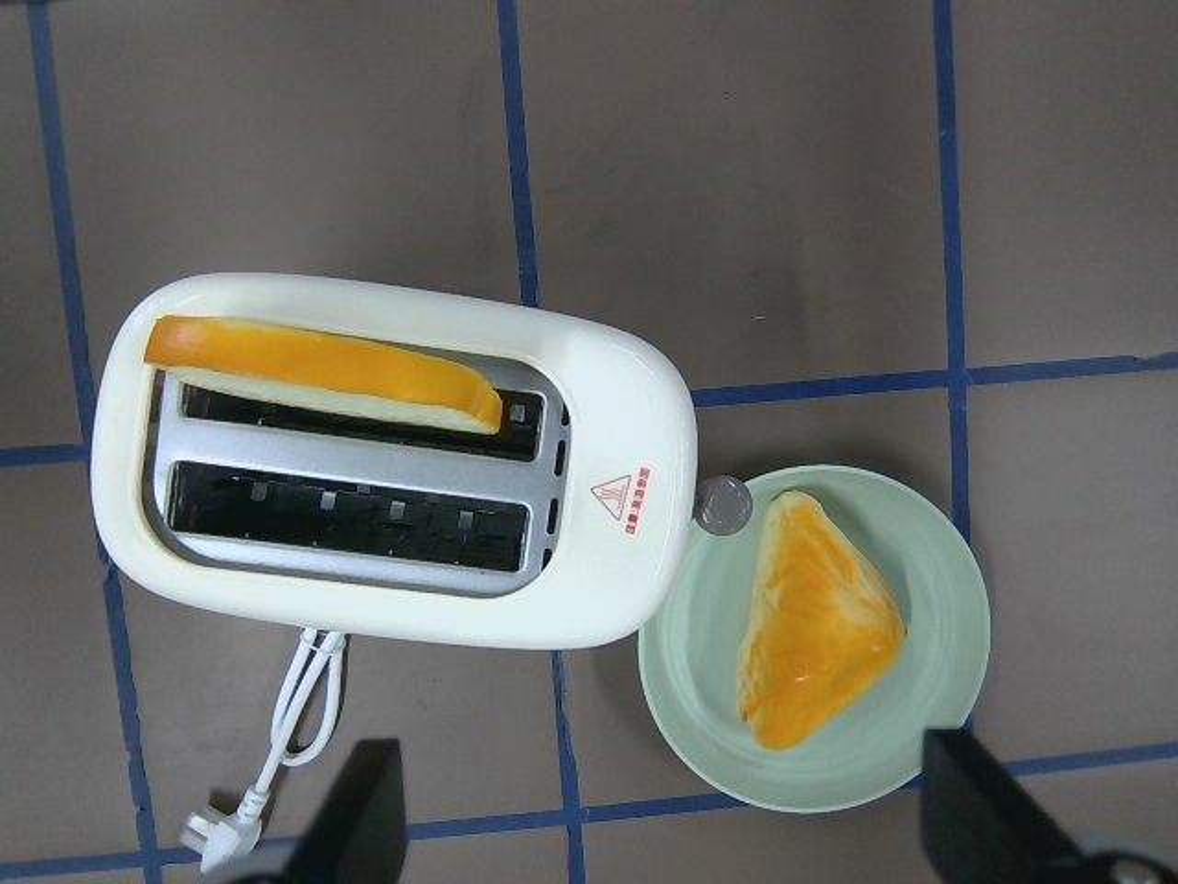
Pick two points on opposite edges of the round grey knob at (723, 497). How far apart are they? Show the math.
Physical size ~ 2.4 cm
Endpoints: (723, 476), (723, 535)
Size in pixels = 535 - 476 = 59 px
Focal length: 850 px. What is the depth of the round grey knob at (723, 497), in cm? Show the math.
Depth = focal length * physical size / size in pixels = 850 * 2.4 / 59 = 34.6 cm
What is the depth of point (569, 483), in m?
0.317
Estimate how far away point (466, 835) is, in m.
0.502
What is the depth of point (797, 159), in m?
0.474
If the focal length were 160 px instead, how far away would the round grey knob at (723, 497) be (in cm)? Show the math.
Depth = focal length * physical size / size in pixels = 160 * 2.4 / 59 = 6.5 cm
